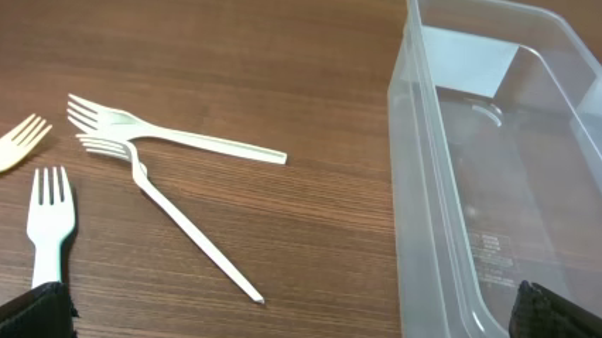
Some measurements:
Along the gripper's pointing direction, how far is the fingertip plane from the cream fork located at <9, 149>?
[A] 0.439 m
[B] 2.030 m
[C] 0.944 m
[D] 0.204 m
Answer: [D] 0.204 m
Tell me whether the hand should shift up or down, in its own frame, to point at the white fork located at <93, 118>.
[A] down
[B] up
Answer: [A] down
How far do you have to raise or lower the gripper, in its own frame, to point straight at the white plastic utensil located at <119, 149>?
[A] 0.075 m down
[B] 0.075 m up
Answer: [A] 0.075 m down
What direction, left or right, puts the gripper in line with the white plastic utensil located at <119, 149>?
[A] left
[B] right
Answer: [A] left
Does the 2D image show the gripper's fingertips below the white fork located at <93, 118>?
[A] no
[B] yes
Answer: [B] yes
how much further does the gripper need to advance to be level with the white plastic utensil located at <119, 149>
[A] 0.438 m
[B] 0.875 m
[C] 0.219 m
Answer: [C] 0.219 m
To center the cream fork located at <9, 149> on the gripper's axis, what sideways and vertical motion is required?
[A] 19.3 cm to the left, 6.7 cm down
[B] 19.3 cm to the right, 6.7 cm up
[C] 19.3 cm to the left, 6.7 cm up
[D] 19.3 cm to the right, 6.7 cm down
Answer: [A] 19.3 cm to the left, 6.7 cm down
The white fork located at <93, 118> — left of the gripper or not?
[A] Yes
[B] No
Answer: [A] Yes
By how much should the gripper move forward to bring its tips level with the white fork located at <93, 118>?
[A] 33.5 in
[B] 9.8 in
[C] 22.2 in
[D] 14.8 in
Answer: [B] 9.8 in
